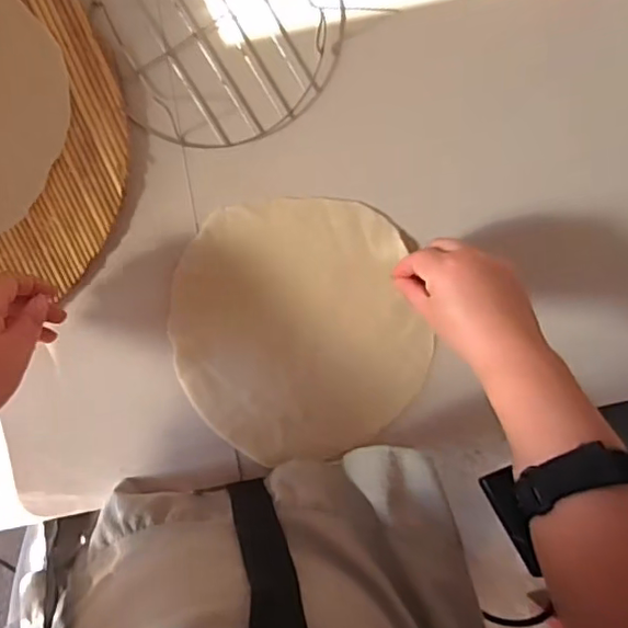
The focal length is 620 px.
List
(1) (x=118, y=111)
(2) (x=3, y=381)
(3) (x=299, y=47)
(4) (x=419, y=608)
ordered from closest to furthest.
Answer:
(2) (x=3, y=381) → (4) (x=419, y=608) → (1) (x=118, y=111) → (3) (x=299, y=47)

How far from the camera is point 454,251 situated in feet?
1.601

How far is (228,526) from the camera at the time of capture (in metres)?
0.446

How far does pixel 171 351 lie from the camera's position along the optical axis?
503 mm

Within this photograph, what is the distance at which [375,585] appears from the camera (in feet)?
1.377

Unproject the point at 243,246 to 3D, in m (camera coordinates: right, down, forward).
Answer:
(-0.064, -0.057, 0.516)

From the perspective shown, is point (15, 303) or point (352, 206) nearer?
point (15, 303)

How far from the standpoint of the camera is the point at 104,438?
1.628 ft

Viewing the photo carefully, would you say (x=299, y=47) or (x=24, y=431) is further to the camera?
(x=299, y=47)

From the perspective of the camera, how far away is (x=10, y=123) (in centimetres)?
44.5

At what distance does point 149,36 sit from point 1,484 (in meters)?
0.384

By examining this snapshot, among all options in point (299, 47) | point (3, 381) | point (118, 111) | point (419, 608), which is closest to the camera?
point (3, 381)

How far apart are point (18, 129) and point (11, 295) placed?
14.7cm

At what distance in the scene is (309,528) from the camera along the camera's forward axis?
1.489 ft

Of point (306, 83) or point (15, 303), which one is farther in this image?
point (306, 83)

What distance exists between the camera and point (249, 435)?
1.736 feet

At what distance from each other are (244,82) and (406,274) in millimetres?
203

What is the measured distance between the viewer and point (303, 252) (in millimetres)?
530

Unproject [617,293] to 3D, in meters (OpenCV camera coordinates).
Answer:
(0.248, -0.018, 0.607)

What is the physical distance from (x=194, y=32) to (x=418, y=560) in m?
0.422

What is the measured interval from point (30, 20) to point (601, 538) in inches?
20.09

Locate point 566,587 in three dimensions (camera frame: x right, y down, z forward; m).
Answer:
(0.132, 0.152, 0.387)

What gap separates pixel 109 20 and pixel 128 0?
2.3cm
